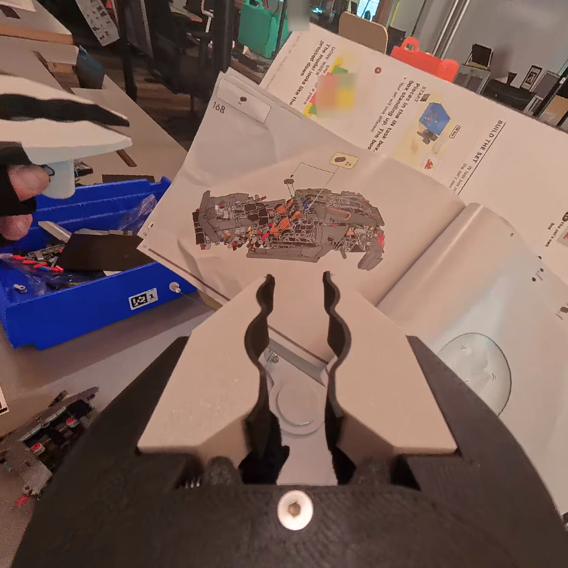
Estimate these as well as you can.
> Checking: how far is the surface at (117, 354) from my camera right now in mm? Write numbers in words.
Four hundred seventeen millimetres
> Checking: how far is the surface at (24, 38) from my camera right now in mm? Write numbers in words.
One thousand two hundred ninety-four millimetres
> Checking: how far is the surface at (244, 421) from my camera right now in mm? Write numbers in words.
Sixty-six millimetres
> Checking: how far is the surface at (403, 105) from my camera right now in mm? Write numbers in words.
Two hundred ninety-four millimetres
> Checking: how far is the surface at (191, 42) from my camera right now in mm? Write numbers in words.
Two thousand four hundred seven millimetres
